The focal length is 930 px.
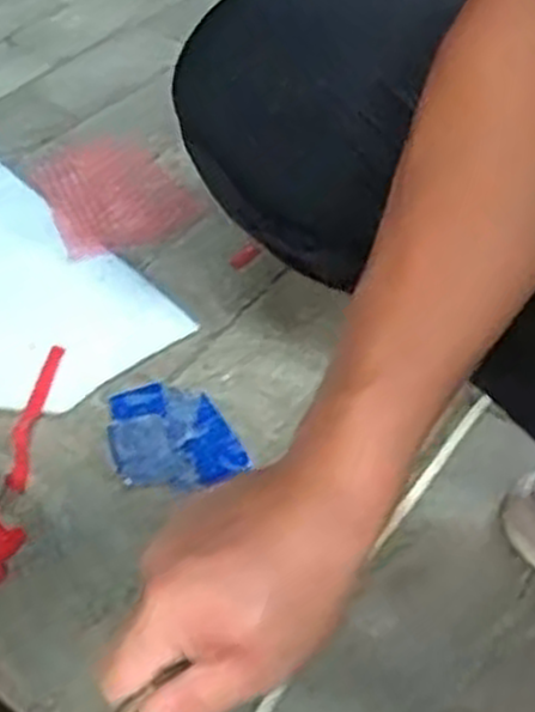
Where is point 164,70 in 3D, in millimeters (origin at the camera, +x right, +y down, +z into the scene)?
(-136, -379, 1199)

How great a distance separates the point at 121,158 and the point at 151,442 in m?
0.41

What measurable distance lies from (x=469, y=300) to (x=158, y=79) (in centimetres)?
87.5

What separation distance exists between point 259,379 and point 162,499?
152mm

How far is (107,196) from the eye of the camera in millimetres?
1005

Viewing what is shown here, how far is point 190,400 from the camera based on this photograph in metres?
0.83

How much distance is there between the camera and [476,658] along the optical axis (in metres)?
0.69

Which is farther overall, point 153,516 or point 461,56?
point 153,516

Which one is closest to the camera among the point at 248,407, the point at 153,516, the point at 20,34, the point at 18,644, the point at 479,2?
the point at 479,2

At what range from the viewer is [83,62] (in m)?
1.21

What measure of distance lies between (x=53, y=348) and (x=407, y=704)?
16.35 inches

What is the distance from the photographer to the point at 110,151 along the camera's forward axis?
1063 millimetres

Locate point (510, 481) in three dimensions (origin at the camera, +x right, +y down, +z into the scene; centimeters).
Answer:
(19.7, 10.0, 79.0)

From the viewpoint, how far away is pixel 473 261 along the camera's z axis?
0.41 m

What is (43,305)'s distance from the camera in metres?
0.88

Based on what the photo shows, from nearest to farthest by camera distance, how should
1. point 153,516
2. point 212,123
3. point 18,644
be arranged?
point 212,123 → point 18,644 → point 153,516

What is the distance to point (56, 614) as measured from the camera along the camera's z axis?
2.247 ft

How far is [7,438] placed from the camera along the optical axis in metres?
0.78

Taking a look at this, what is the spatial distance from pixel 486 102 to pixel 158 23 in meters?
1.02

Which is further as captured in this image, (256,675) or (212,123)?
(212,123)

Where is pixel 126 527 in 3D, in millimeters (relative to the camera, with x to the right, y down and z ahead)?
(-111, 132, 743)

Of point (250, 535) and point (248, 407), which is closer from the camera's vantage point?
point (250, 535)

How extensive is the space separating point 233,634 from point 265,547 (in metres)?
0.04
